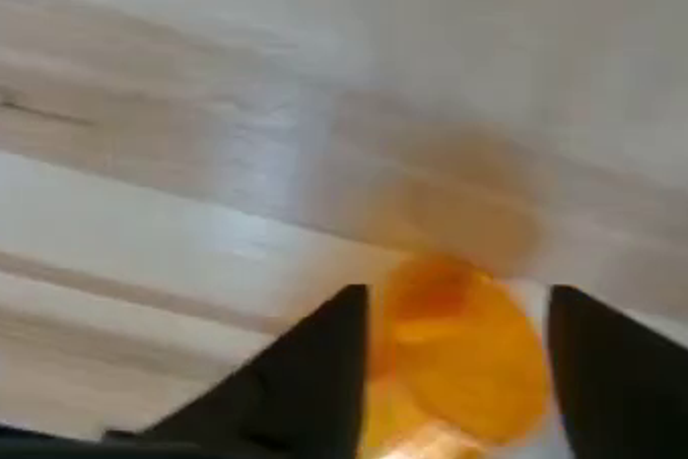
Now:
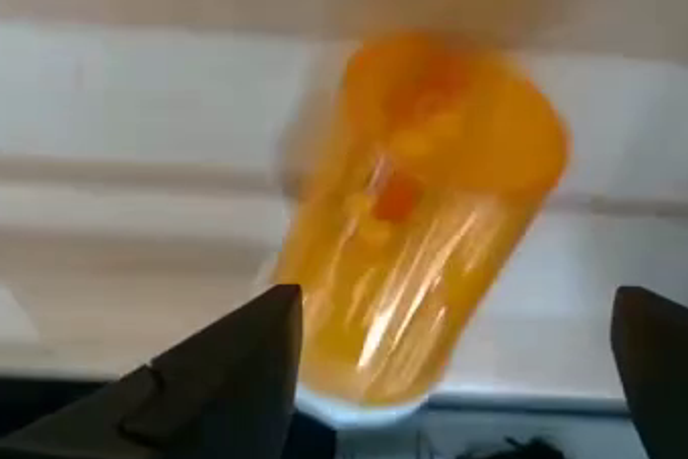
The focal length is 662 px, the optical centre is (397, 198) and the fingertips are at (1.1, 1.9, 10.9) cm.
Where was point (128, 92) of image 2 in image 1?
[160, 239]
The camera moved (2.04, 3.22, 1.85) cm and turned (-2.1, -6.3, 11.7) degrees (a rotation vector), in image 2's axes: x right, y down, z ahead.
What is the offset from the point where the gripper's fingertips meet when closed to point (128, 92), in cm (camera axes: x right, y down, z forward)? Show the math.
Match in image 1: (160, 239)
Lens distortion: small
Without the rotation = (160, 239) rotated by (2.1, 6.3, -11.7) degrees = (250, 252)
Parallax in y = 252 - 92 = 160 px
Pixels from centre = 252 - 198 = 54 px
Depth = (focal length * move down - pixels from centre * move ahead) / parallax = (662 * 3.22 - 54 * 1.85) / 160 = (2131.64 - 99.9) / 160 = 2031.74 / 160 = 12.7 cm
Right of the camera = (x - centre x) * depth / focal length = (128 - 397) * 12.7 / 662 = -5.2 cm
Down from the camera = (y - centre y) * depth / focal length = (92 - 198) * 12.7 / 662 = -2.0 cm
From the fingertips = (right, down, depth) - fingertips = (-5.2, -2.0, 12.7) - (1.1, 1.9, 10.9) = (-6.3, -3.9, 1.8) cm
Between the fingers? no
